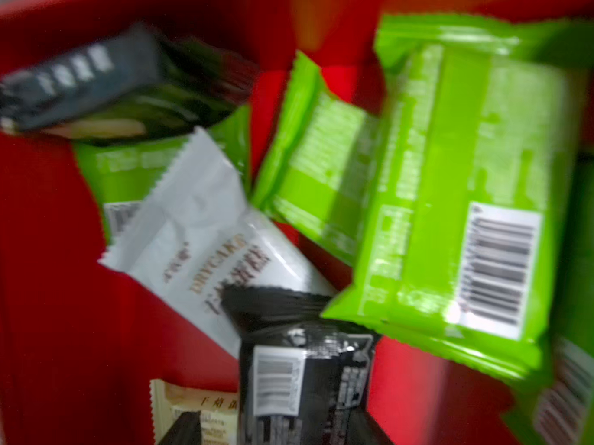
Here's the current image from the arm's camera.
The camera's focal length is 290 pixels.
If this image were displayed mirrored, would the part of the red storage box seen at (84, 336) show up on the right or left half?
Right.

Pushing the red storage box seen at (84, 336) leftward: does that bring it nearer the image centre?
No.

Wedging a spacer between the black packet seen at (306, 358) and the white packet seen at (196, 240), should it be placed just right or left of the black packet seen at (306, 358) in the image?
Left.

